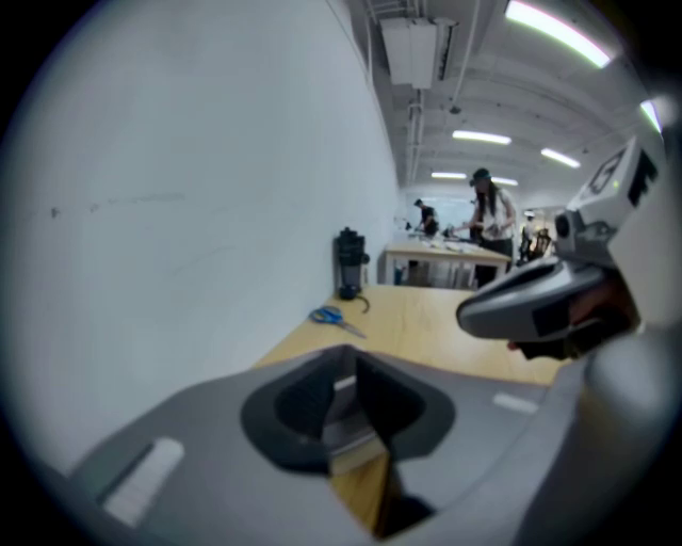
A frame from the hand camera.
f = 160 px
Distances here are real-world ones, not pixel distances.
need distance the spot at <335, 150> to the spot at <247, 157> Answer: approx. 0.358 m
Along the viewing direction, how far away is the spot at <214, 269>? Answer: approx. 0.162 m
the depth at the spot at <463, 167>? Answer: approx. 3.569 m
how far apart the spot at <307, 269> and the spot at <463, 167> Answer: approx. 5.740 m
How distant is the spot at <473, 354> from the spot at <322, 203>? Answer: approx. 0.458 m
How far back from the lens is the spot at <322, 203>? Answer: approx. 0.394 m
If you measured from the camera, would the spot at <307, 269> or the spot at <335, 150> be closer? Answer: the spot at <307, 269>
